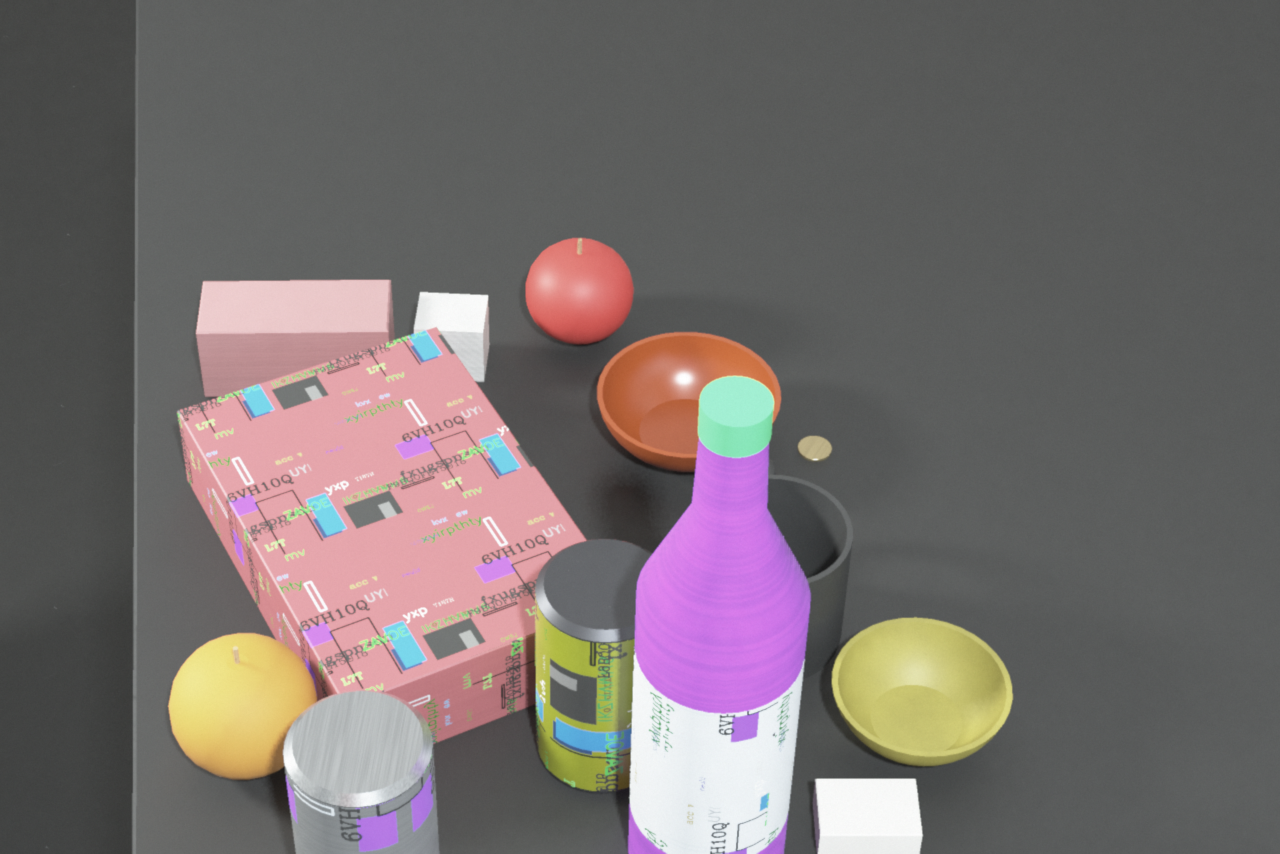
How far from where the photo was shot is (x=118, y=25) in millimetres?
3030

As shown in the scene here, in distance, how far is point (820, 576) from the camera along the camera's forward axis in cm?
121.2

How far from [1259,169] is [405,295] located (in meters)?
0.568

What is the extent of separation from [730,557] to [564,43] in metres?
0.740

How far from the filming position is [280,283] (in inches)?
55.23

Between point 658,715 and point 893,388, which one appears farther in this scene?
point 893,388

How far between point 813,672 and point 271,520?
0.294 meters

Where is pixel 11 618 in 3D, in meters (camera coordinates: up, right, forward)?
(-0.184, -0.603, 2.316)

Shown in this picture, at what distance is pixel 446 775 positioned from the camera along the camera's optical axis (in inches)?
47.69

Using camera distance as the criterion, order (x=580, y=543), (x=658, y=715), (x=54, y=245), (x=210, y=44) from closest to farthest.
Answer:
(x=658, y=715), (x=580, y=543), (x=210, y=44), (x=54, y=245)

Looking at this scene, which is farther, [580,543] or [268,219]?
[268,219]

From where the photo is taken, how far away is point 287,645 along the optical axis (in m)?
1.250

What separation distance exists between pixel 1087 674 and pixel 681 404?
28.9 cm

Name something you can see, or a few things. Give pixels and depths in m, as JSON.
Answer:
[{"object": "block", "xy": [867, 816], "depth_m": 1.174}]

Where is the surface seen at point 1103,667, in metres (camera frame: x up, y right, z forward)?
(-0.127, 0.244, 1.272)

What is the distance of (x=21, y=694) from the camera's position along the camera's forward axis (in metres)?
2.249

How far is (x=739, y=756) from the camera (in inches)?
42.26

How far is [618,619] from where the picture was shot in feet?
3.696
